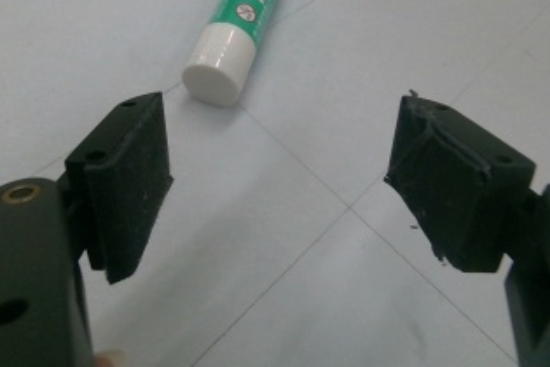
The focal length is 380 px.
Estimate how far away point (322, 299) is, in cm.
13.5
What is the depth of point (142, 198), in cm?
9.1
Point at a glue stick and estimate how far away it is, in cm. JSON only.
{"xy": [220, 63], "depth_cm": 15.2}
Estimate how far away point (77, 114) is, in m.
0.163
